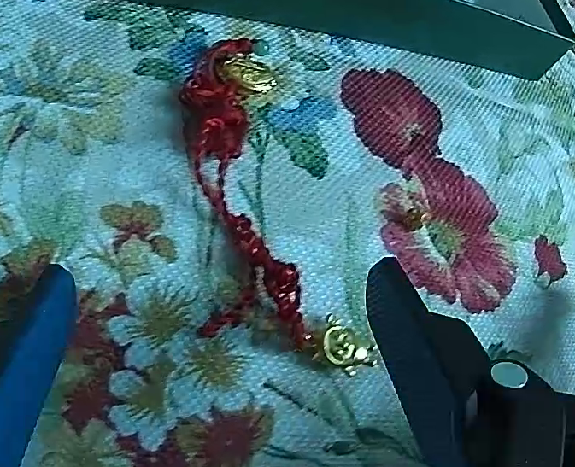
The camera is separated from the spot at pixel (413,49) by 0.221 metres.
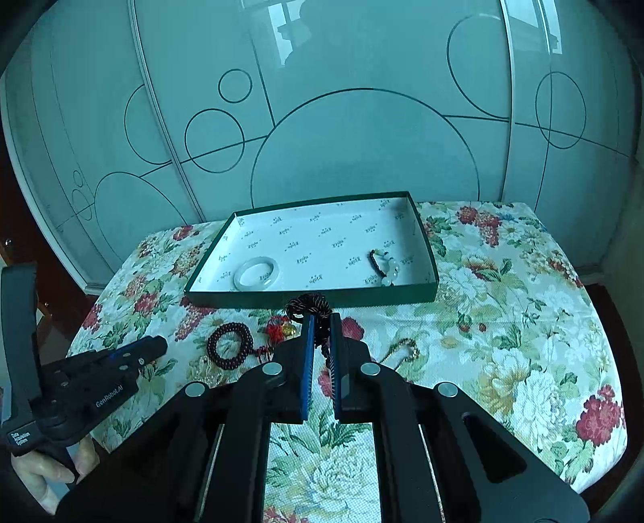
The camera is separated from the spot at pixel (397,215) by 0.405 metres.
